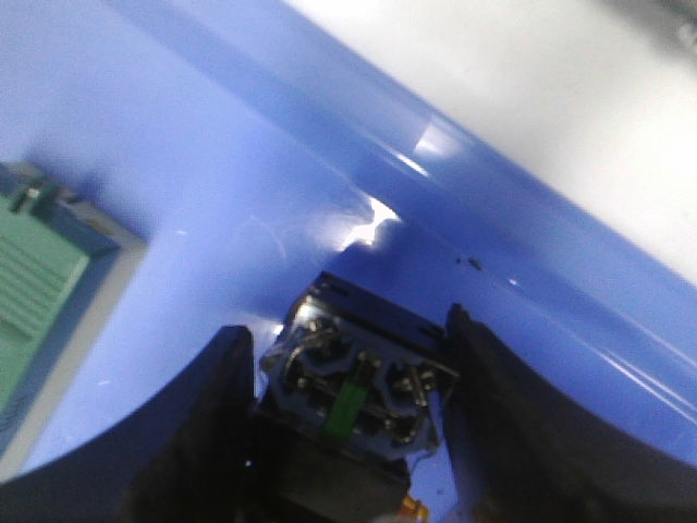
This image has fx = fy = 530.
the point at [371, 409] z-depth ... 0.105 m
the point at [526, 21] z-depth ... 0.143 m
the point at [420, 88] z-depth ... 0.148 m
the point at [382, 446] z-depth ... 0.104 m
the point at [607, 51] z-depth ... 0.142 m
the point at [369, 454] z-depth ... 0.103 m
